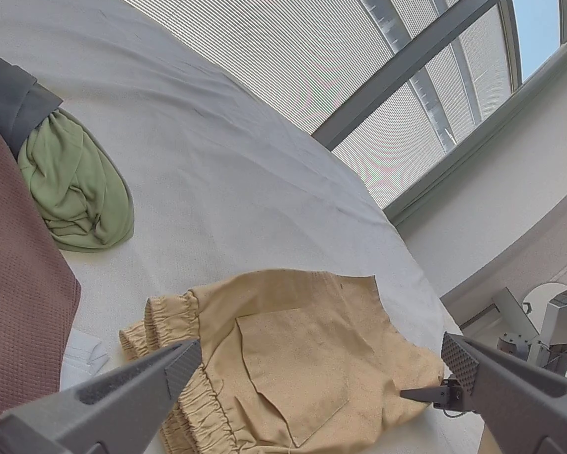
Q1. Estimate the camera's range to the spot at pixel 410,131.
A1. Approximately 5.2 ft

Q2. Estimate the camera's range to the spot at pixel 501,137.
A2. Approximately 5.3 ft

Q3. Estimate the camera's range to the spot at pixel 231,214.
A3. Approximately 1.3 ft

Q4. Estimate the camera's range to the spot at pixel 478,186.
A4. Approximately 5.7 ft

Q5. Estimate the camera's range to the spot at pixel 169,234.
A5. Approximately 0.9 ft

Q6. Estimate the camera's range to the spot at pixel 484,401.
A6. Approximately 0.2 ft

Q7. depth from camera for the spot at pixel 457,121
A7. Approximately 5.4 ft

